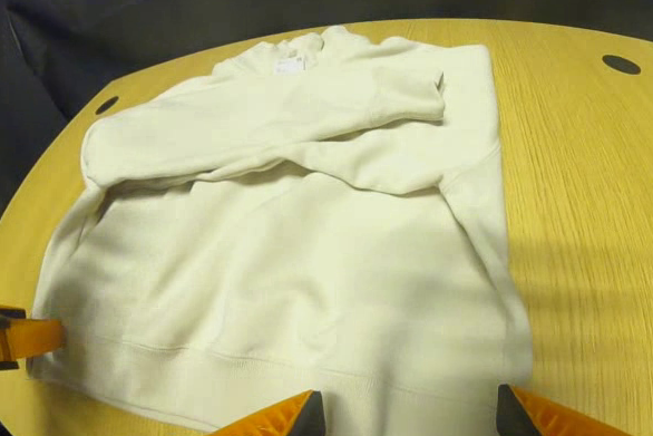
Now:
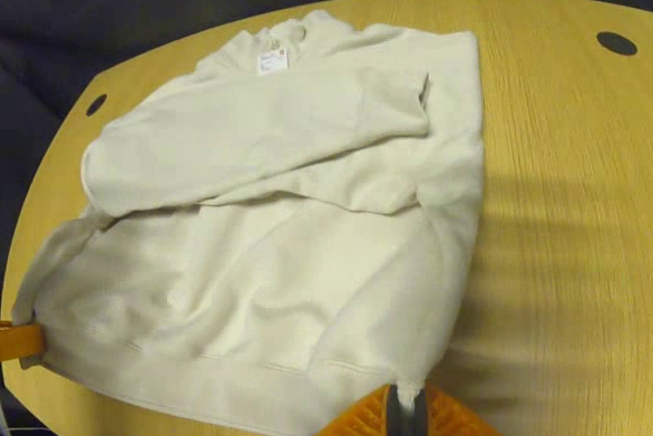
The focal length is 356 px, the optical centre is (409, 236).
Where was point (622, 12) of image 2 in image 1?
[623, 40]
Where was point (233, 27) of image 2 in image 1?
[252, 41]
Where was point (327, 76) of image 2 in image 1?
[342, 77]
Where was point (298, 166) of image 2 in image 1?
[305, 140]
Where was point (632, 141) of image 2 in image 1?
[646, 141]
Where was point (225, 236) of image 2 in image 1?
[223, 212]
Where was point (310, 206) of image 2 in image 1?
[314, 181]
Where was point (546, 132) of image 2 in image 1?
[562, 130]
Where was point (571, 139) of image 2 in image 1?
[587, 137]
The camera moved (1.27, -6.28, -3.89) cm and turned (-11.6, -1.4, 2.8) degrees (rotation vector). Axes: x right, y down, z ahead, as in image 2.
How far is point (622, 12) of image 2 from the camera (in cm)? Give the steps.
In image 1: (623, 40)
Lens distortion: too large to triangulate
Depth ≈ 37.3 cm
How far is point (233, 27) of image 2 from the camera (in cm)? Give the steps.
In image 1: (252, 41)
Lens distortion: too large to triangulate
Depth ≈ 44.8 cm
